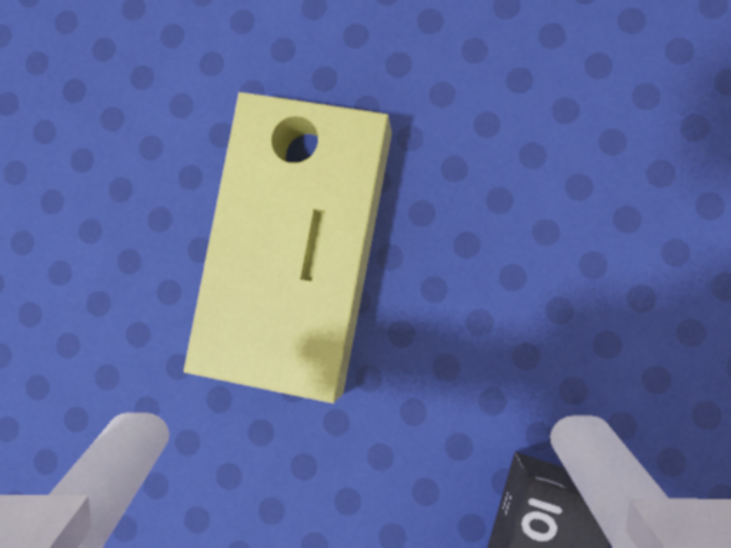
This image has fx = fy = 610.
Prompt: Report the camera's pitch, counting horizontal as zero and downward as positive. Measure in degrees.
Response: 83°.

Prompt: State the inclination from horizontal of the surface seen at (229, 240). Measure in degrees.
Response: 0°.

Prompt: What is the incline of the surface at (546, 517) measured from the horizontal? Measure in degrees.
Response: 0°.

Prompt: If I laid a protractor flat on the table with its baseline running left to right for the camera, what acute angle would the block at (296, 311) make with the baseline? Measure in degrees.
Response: 79°.

